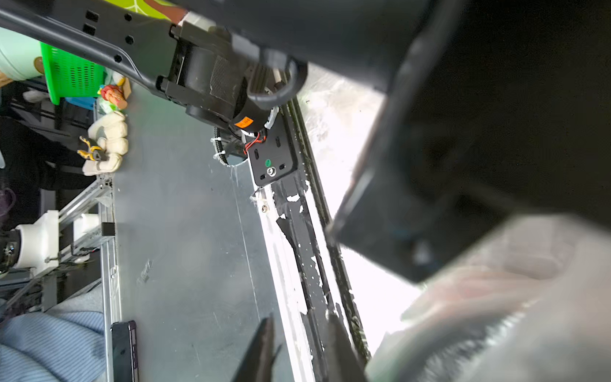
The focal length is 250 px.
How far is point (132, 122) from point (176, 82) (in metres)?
0.437

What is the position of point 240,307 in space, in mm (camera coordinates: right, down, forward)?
(-96, 160, 359)

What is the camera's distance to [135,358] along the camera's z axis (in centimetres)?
46.1

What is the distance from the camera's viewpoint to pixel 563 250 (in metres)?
0.210

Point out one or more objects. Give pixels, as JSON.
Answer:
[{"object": "bag", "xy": [513, 315]}]

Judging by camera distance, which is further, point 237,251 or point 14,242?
point 14,242

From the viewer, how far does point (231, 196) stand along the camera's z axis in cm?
38.9

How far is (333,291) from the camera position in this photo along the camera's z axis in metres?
0.297

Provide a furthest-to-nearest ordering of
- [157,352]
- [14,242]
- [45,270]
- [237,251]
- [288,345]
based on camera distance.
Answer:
[45,270] > [14,242] > [157,352] > [237,251] > [288,345]

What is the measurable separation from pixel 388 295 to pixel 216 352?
28.1cm

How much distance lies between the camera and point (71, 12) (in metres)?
0.199

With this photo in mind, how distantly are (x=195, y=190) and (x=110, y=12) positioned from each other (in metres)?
0.269

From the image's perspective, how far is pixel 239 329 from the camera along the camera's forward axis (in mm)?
357

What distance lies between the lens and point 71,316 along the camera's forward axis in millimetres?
651

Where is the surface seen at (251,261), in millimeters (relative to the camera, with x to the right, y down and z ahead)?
(-80, 97, 357)

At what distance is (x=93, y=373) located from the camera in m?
0.577

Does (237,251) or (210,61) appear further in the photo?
(237,251)

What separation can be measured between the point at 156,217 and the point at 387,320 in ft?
1.484
